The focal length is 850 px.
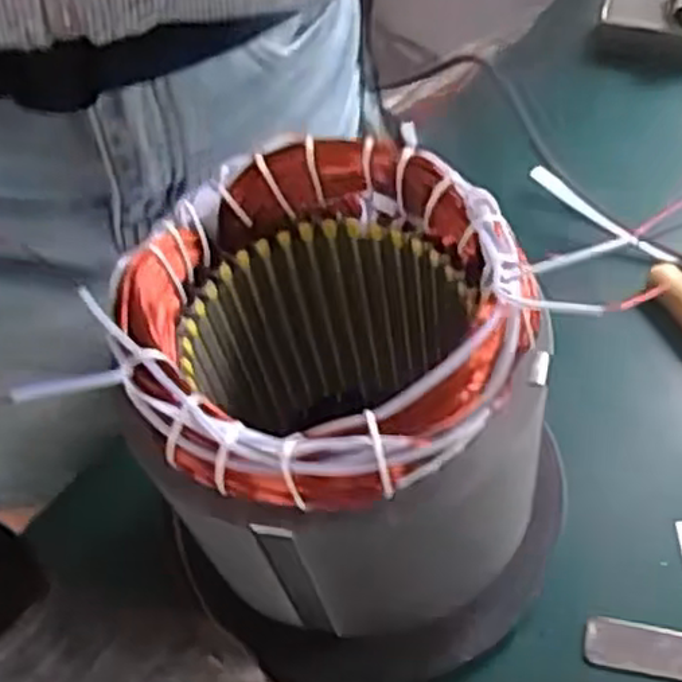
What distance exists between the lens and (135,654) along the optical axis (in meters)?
0.35

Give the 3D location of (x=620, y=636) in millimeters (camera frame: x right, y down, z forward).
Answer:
(131, 139, 367)

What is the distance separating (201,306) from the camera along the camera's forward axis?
33.5 cm

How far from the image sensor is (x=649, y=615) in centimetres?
37.6

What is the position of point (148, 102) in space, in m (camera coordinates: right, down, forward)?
(-0.076, -0.094, 0.395)

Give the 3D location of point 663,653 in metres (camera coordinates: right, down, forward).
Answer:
(0.150, 0.145, 0.360)

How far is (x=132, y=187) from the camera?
0.42 m

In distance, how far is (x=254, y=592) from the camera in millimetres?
353

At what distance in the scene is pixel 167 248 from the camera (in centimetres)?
31.9

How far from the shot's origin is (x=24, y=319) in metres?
0.50

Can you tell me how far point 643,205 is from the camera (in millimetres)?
600

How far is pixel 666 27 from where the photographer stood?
1.918 feet
